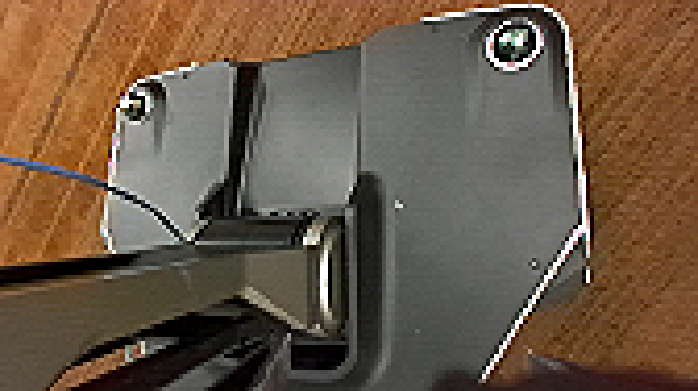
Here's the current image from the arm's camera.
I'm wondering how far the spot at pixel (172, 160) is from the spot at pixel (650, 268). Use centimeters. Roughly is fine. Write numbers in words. Seventy-four centimetres
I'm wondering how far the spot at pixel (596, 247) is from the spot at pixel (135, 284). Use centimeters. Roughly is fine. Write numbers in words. Sixty-four centimetres
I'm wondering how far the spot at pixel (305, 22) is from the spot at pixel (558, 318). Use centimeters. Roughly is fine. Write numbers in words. Seventy-three centimetres
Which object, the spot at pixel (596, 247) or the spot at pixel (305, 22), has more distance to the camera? The spot at pixel (305, 22)
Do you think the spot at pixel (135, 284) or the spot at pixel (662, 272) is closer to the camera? The spot at pixel (135, 284)
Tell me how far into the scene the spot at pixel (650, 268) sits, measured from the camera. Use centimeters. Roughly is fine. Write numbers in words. Fifty-seven centimetres
